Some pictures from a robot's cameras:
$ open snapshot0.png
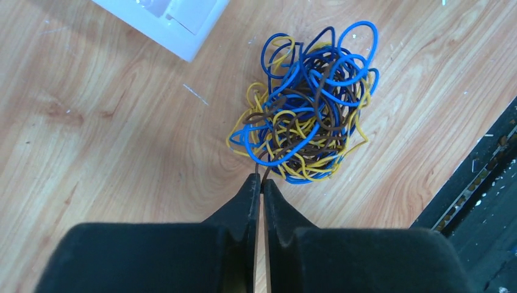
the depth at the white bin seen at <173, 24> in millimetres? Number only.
140

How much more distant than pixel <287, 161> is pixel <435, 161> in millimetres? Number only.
50

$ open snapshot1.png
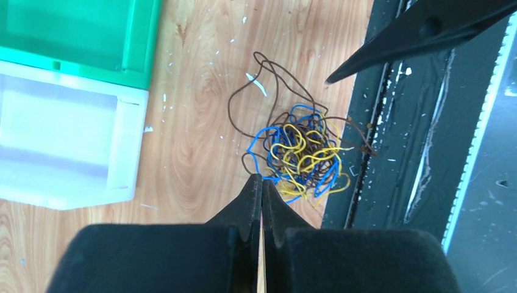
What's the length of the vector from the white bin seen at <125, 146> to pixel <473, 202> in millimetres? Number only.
413

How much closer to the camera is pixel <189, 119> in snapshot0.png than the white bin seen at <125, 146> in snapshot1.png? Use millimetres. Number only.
74

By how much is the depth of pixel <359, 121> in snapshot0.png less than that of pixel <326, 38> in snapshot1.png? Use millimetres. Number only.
90

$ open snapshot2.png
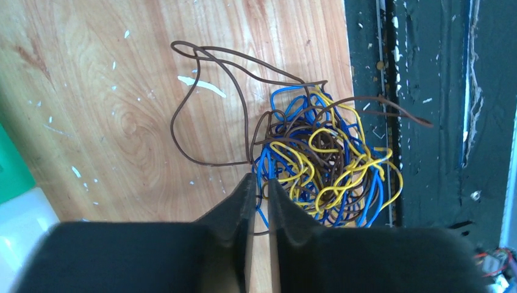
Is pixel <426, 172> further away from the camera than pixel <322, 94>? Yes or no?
yes

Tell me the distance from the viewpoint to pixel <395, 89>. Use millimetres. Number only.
215

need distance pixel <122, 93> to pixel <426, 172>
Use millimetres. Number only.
264

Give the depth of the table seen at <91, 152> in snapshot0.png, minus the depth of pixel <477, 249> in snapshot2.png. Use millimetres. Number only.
-93

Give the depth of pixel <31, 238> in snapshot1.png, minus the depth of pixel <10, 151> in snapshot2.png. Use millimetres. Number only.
178

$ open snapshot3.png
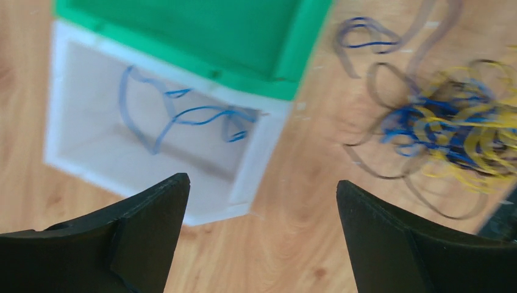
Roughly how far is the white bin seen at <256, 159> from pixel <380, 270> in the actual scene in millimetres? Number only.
154

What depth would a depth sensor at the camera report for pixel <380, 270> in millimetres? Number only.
92

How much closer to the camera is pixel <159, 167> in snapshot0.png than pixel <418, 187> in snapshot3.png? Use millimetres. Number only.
58

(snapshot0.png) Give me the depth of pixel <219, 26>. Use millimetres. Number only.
184

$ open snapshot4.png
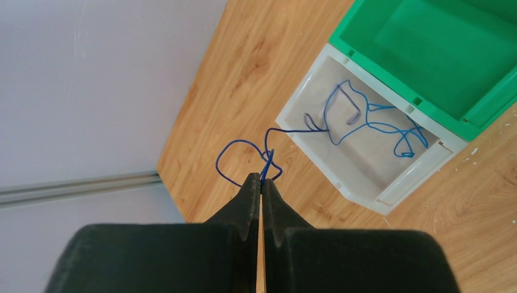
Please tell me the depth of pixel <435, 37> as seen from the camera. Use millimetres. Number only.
303

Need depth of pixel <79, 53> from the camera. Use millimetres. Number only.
441

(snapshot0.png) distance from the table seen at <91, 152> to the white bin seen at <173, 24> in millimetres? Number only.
119

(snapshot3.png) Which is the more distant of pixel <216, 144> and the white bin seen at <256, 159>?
pixel <216, 144>

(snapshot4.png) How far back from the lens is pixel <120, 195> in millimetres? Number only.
672

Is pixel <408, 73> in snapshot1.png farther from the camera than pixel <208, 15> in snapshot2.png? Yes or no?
yes

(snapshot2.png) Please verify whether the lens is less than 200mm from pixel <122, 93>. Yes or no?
yes

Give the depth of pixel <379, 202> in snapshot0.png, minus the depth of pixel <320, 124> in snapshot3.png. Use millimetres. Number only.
-34

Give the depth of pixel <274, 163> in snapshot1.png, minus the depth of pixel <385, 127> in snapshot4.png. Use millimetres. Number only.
-71

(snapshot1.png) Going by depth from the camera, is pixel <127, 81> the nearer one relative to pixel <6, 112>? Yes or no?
yes

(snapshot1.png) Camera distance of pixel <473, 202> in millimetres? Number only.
323

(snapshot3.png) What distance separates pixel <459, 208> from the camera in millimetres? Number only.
259

